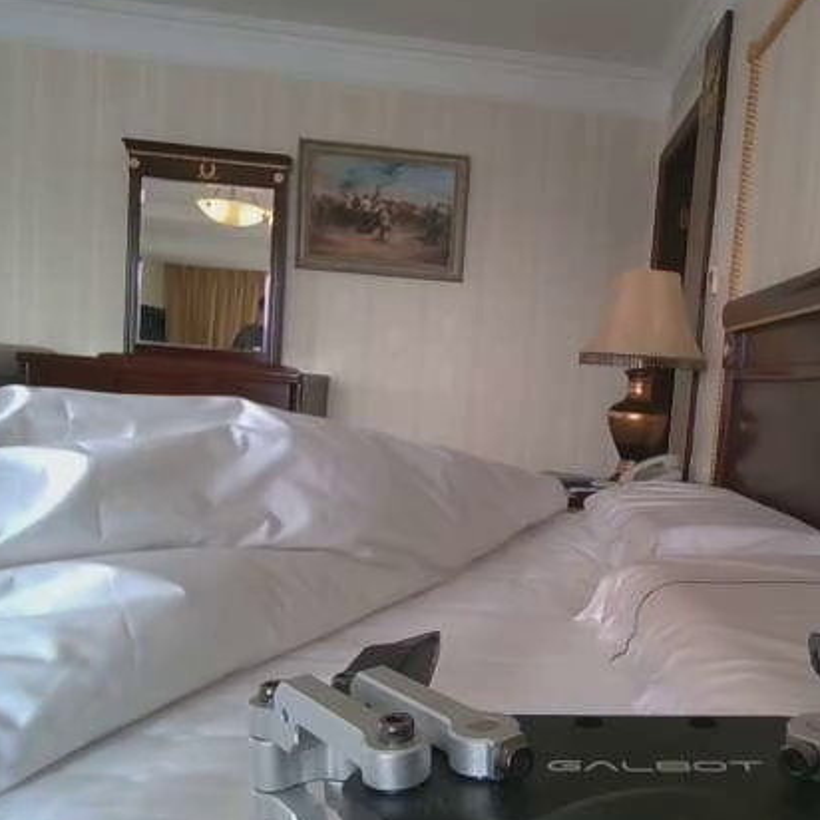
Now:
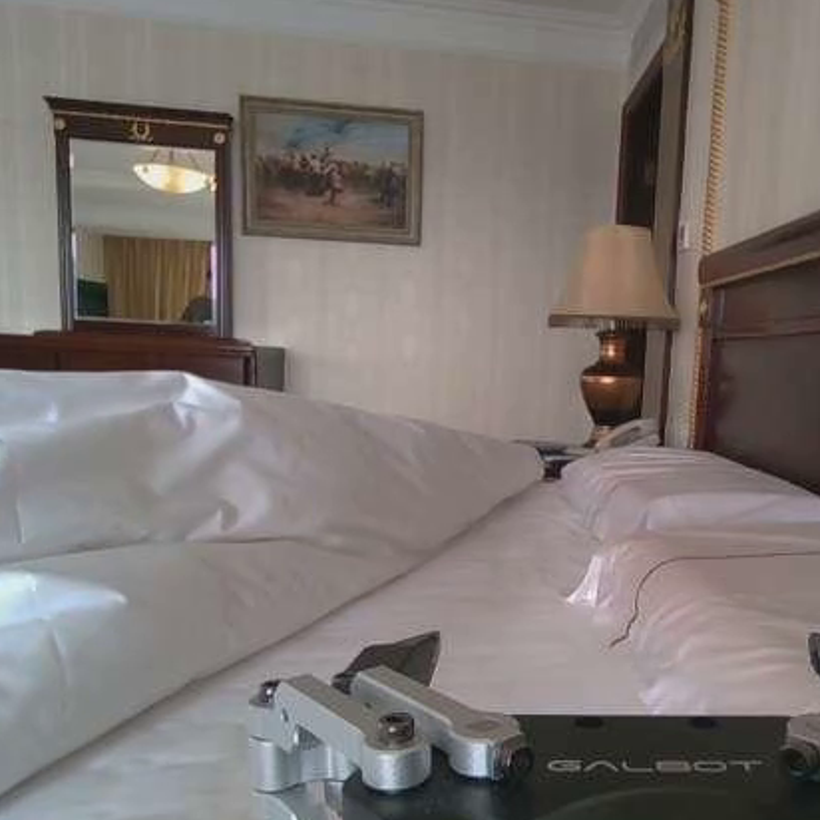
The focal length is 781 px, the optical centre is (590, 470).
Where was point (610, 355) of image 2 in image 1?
[637, 392]
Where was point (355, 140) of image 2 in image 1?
[404, 181]
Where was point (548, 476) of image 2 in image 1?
[572, 506]
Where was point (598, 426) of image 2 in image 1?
[623, 461]
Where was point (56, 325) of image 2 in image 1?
[119, 348]
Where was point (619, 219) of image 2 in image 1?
[654, 264]
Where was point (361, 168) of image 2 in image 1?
[409, 208]
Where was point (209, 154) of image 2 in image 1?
[269, 192]
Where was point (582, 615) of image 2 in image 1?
[588, 633]
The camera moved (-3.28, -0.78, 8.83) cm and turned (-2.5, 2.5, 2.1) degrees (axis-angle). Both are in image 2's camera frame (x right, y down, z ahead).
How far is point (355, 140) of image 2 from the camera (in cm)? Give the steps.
Match in image 1: (404, 181)
Lens distortion: small
Corrected for the turn = (404, 181) rotated by (2.5, -2.5, -2.1) degrees = (353, 146)
Disparity in y = 146 - 140 = 6 px, too small to triangulate
Depth ≈ 355.8 cm
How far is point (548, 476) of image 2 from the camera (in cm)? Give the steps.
Match in image 1: (572, 506)
Lens distortion: small
Corrected for the turn = (572, 506) rotated by (2.5, -2.5, -2.1) degrees = (539, 473)
Disparity in x = 539 - 548 = -9 px, too small to triangulate
Depth ≈ 207.4 cm
